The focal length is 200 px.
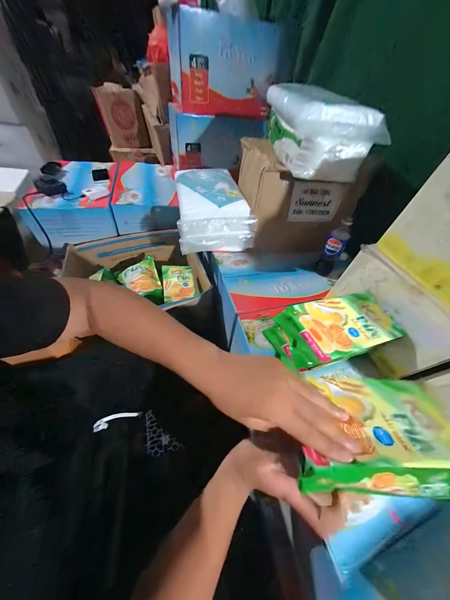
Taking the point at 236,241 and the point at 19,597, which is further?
the point at 236,241

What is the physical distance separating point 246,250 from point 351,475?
57.9cm

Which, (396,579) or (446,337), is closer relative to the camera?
(396,579)

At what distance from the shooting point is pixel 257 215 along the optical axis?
59.3cm

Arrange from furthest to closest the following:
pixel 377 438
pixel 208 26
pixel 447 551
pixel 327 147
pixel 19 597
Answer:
pixel 208 26 > pixel 327 147 > pixel 447 551 > pixel 19 597 > pixel 377 438

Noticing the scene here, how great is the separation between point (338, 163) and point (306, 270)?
0.306 meters

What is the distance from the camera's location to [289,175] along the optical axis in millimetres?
522

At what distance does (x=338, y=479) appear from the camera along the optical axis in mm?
193

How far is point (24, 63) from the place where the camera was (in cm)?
111.4

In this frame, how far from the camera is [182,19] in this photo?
67.7cm

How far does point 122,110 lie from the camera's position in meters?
1.239

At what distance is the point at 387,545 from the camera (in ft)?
0.941

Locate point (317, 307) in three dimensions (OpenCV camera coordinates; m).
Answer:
(0.177, 0.014, 0.378)

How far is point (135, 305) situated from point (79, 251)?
64.5 cm

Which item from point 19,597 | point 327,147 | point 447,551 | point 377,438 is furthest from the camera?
point 327,147

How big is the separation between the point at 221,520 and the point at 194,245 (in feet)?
1.934

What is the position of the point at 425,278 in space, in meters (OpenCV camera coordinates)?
(0.362, -0.038, 0.358)

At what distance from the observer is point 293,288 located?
0.604 meters

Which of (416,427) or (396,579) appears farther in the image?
(396,579)

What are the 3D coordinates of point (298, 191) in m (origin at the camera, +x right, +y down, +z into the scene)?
(0.205, -0.304, 0.555)

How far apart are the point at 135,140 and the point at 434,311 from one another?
1.789 m

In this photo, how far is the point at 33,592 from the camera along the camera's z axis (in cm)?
26.2

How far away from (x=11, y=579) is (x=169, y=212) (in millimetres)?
908
